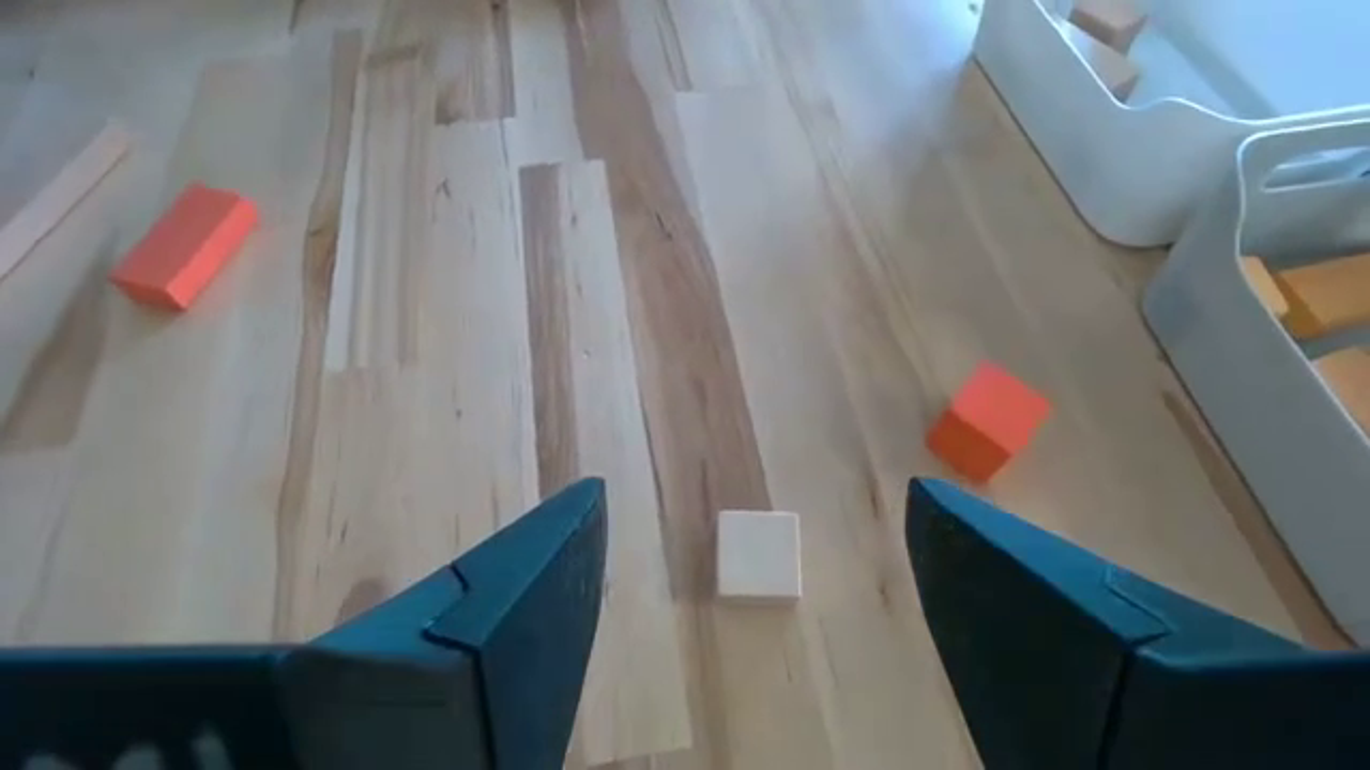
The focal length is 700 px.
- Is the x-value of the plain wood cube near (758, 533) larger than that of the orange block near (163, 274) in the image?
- Yes
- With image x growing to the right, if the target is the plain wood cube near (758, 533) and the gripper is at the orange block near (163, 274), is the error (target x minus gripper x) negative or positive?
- Positive
